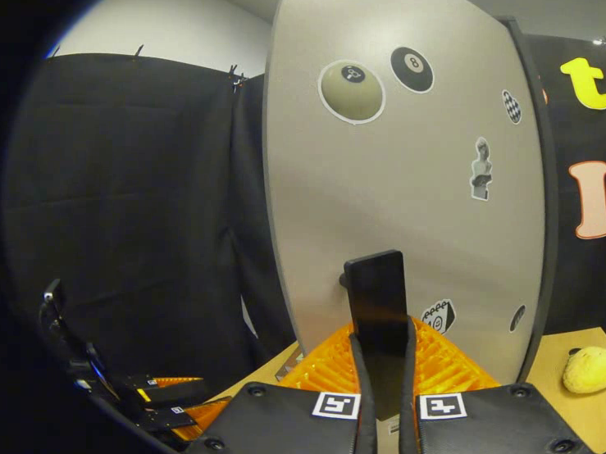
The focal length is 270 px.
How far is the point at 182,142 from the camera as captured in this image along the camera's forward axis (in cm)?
64.4

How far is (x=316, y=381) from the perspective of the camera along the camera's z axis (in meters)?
0.081

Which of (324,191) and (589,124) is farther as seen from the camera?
(589,124)

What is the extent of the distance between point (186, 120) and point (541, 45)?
1.092 meters

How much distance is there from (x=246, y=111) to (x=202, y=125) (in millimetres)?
136

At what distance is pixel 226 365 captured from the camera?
724 millimetres

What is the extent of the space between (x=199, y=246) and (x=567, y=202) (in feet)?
3.328

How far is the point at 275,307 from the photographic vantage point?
2.434 ft

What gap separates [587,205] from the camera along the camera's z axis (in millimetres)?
386

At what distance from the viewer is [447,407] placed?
50 millimetres

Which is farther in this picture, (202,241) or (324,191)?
(202,241)

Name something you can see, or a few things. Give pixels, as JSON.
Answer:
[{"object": "yellow fruit", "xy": [590, 369]}, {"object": "handle", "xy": [375, 297]}, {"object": "door", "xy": [397, 182]}, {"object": "table", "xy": [585, 410]}]

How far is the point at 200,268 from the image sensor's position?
0.699 meters

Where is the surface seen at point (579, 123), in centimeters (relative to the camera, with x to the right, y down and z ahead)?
(71.9, -33.0, 35.4)

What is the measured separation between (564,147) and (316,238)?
2.483 ft

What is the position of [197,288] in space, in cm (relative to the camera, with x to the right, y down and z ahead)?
(-31.4, 19.3, 69.4)

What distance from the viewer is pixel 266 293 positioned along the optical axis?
2.438ft
